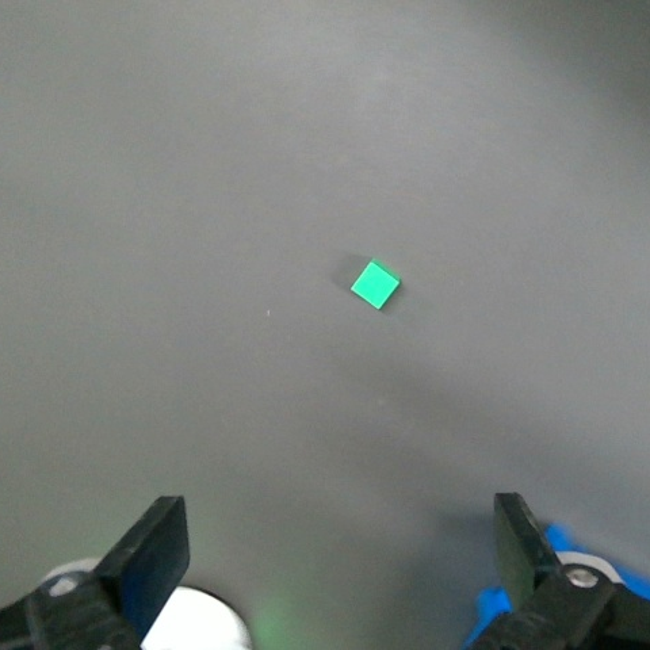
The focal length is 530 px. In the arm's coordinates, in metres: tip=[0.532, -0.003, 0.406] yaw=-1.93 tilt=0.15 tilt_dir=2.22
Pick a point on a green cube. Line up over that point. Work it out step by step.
Green cube: pixel (378, 283)
Spot straight below the gripper: (396, 306)
Offset right in the picture: about -0.016 m
Offset up in the picture: about 0.029 m
Picture right, in the arm's axes = (cos(yaw), sin(yaw)) = (cos(-1.93), sin(-1.93)) = (-0.352, -0.936)
Picture up, in the arm's axes = (-sin(yaw), cos(yaw)) = (0.936, -0.352)
Move = offset right * picture right + offset up * picture up = -0.016 * (-0.352, -0.936) + 0.029 * (0.936, -0.352) = (0.033, 0.005) m
Target = tip + move = (0.532, -0.003) + (0.033, 0.005) = (0.565, 0.002) m
Length of the move = sqrt(0.033^2 + 0.005^2) = 0.033 m
Already lined up (within 0.02 m)? 0.033 >= 0.02, so no
